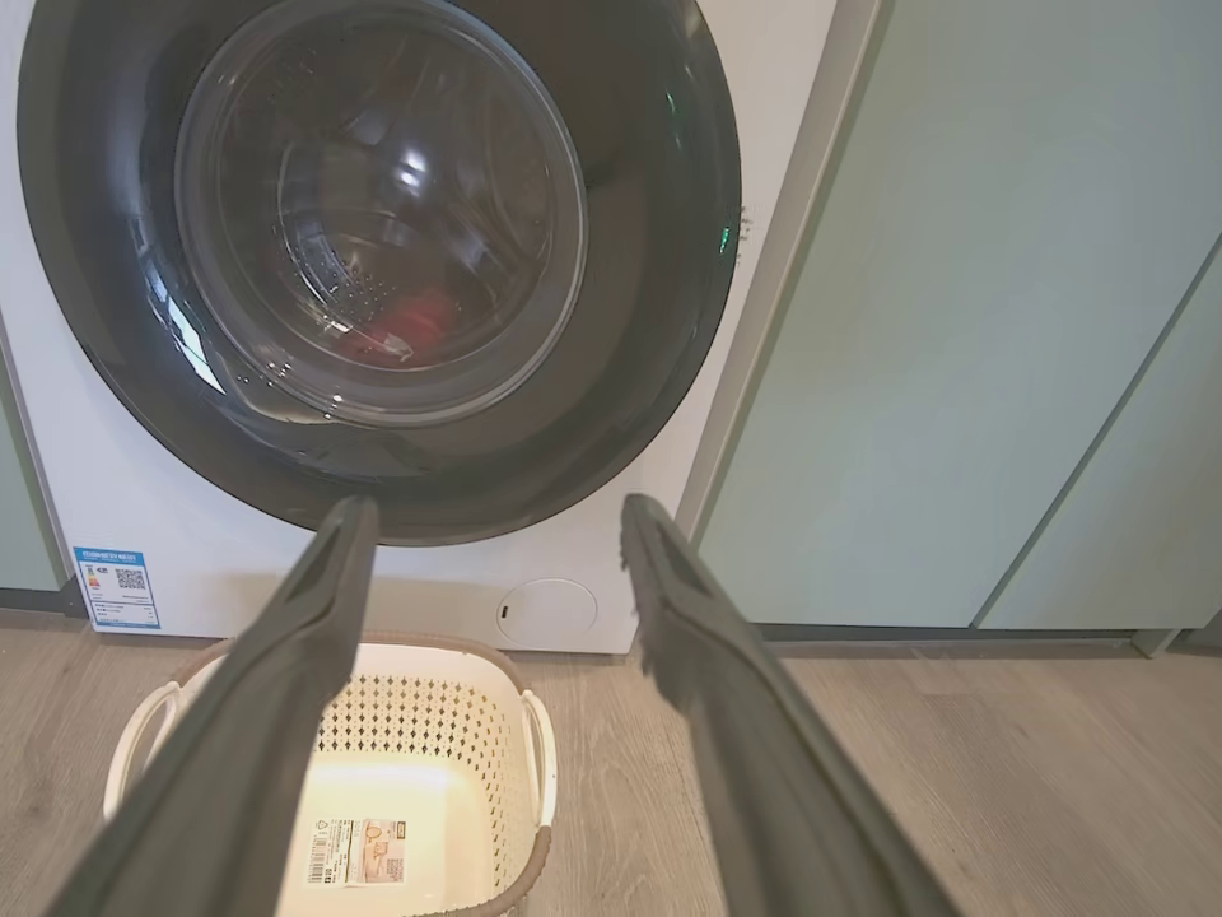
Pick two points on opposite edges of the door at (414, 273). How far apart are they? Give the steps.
Physical span: about 49.1 cm
Opposite edges: (46, 273), (732, 273)
Span in the image = 732 - 46 = 686 px
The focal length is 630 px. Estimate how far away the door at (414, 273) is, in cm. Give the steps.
Depth = focal length * physical span / span in the image = 630 * 49.1 / 686 = 45.1 cm
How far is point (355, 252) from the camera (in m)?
0.503
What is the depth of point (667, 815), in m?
0.609
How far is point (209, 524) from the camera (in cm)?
60.7
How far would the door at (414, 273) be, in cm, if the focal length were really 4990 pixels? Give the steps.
Depth = focal length * physical span / span in the image = 4990 * 49.1 / 686 = 357.2 cm
